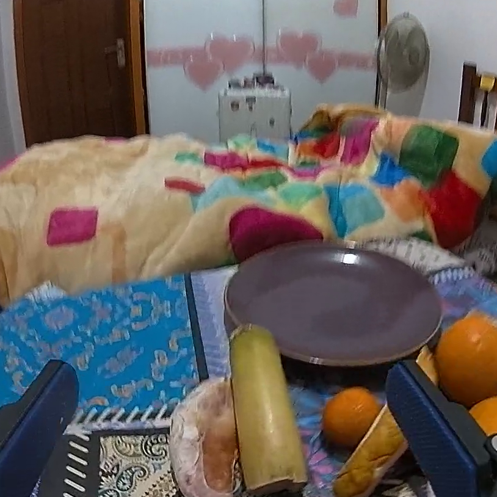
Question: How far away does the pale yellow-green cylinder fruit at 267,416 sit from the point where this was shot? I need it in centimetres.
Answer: Its depth is about 19 centimetres.

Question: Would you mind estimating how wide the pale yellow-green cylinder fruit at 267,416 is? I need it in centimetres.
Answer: The pale yellow-green cylinder fruit at 267,416: about 3 centimetres.

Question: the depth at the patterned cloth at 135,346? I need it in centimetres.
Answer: Depth: 30 centimetres.

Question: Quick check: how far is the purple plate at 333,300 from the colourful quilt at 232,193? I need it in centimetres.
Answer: Just about 32 centimetres.

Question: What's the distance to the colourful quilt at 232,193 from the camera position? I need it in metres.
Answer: 0.61 metres, roughly.

